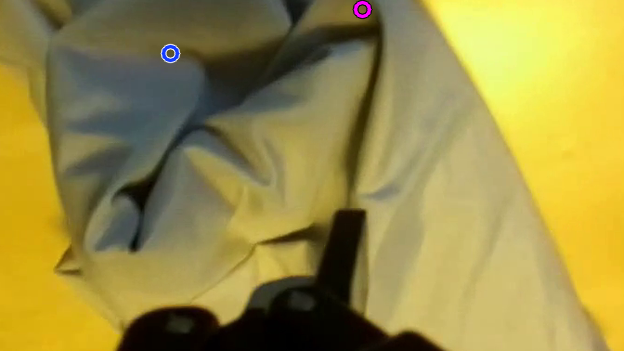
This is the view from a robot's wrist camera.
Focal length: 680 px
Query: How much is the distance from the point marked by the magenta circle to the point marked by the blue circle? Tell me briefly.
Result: Approximately 7.5cm.
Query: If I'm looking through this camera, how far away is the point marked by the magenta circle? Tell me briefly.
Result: I'd estimate 26.1cm.
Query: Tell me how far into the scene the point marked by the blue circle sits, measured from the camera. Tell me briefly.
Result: Looks like 27.1cm.
